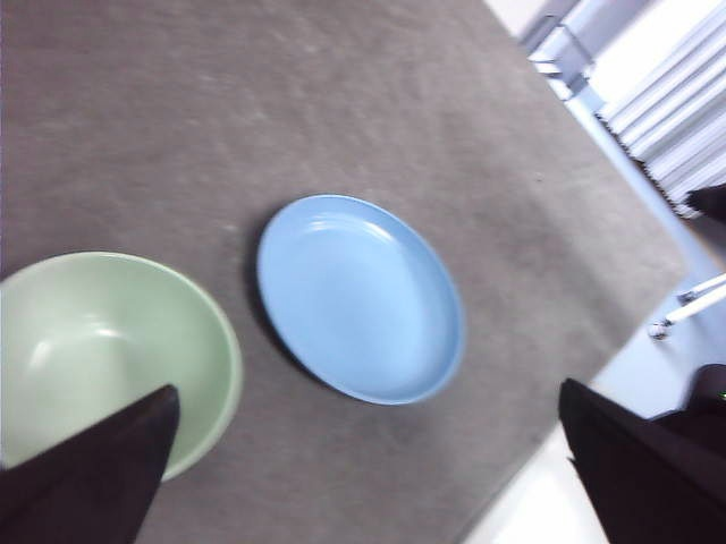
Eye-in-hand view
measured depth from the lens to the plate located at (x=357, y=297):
0.468 metres
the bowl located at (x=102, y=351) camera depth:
0.328 metres
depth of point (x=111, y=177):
0.401 metres
